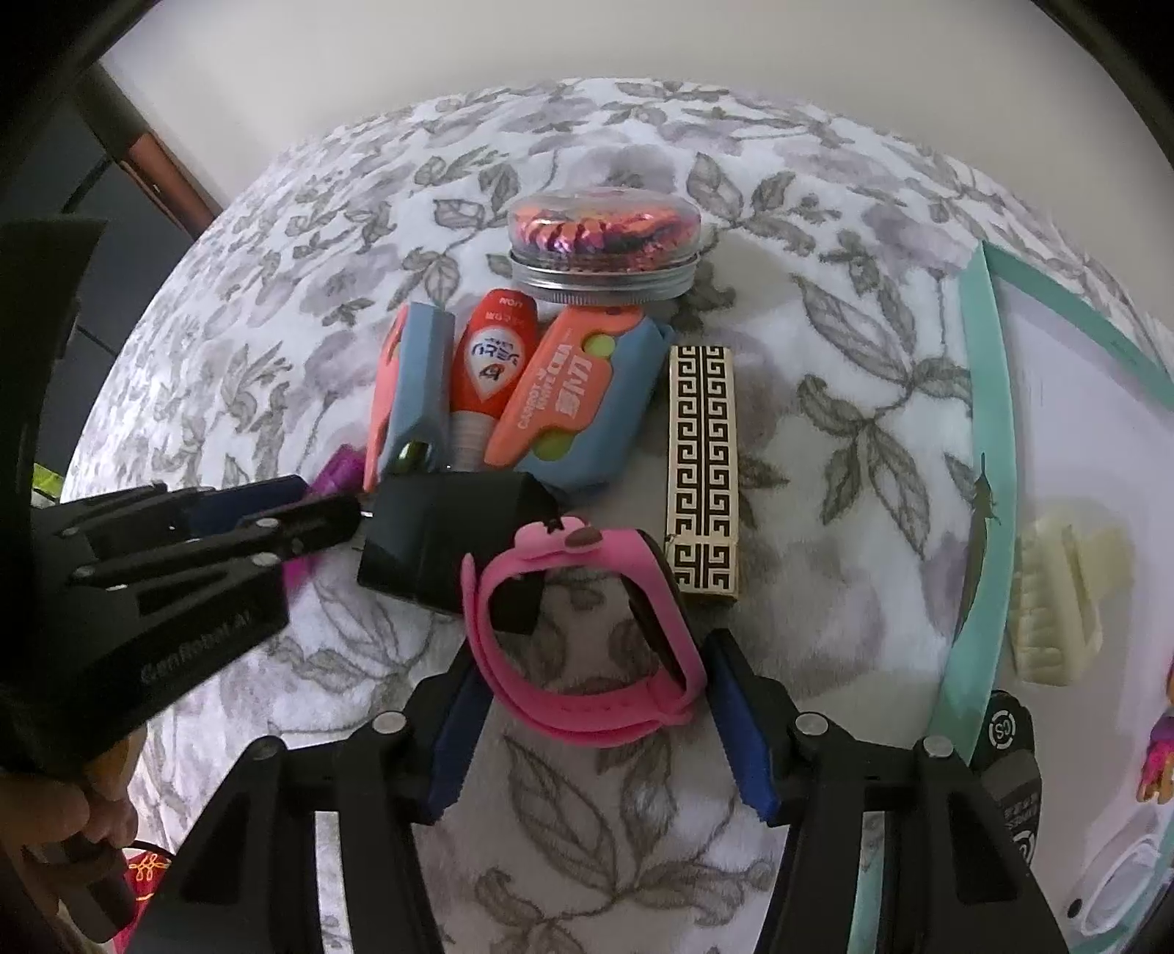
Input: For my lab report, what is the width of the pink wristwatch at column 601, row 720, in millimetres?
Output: about 48 mm
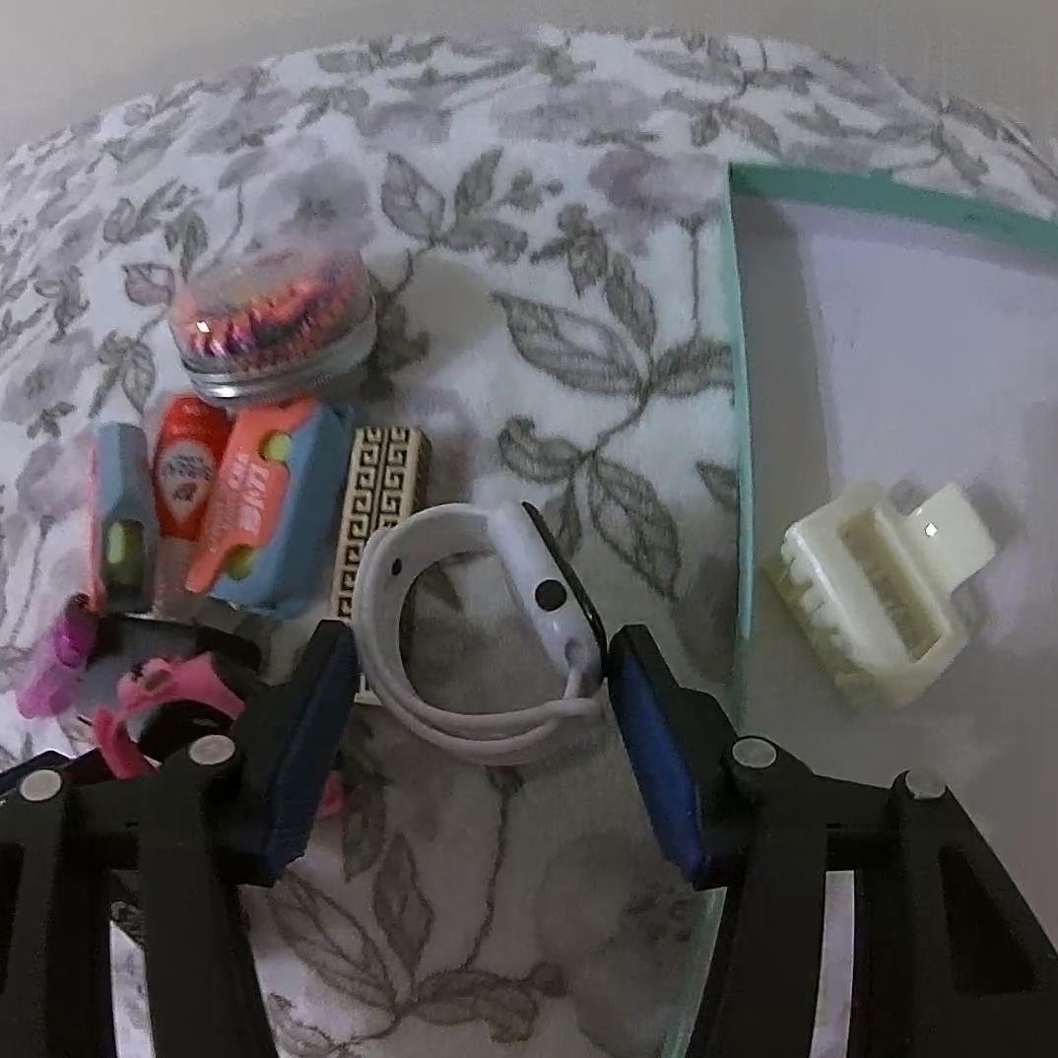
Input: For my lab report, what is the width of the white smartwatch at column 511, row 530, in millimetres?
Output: about 46 mm
